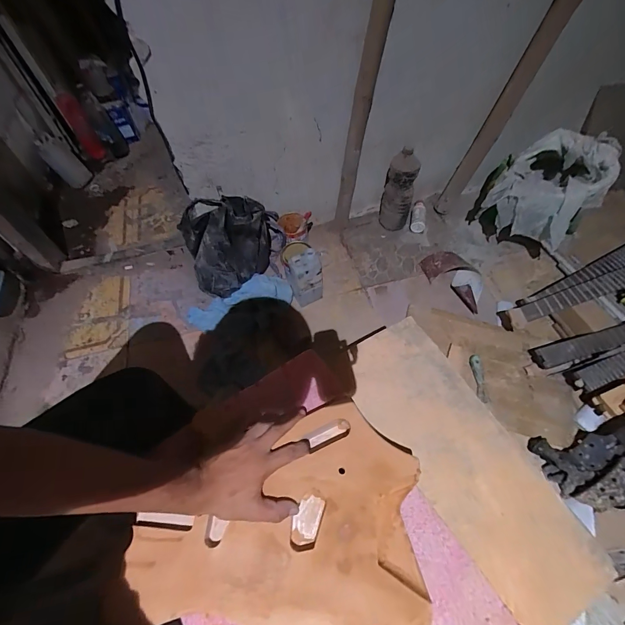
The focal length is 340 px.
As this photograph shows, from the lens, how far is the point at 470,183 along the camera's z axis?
139.5 cm

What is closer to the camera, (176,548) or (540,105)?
(176,548)

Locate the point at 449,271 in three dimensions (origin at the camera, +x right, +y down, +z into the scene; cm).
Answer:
(46.4, -13.9, 116.9)

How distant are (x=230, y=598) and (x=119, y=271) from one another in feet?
3.729

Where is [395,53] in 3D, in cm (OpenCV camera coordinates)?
(21.0, -65.5, 86.9)

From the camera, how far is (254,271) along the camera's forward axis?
114.9 centimetres

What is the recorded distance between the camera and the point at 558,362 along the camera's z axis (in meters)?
0.940

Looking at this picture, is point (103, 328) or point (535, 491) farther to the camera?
point (103, 328)

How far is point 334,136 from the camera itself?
107.8cm

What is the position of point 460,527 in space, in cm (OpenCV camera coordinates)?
(20.5, 29.7, 47.6)

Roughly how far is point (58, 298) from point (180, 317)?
45.4 cm

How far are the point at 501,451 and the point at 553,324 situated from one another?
74.1 centimetres

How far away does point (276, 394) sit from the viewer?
56.5 centimetres

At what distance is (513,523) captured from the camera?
476 millimetres

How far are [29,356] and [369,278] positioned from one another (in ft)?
3.666

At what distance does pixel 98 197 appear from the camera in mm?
1505

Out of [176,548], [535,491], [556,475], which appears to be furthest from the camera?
[556,475]

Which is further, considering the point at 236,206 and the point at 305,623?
the point at 236,206

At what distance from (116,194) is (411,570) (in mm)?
1686

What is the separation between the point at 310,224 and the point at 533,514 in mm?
1093

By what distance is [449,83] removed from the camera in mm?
1073

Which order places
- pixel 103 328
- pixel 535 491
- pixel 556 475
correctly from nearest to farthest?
pixel 535 491, pixel 556 475, pixel 103 328

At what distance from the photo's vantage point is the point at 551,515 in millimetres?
486
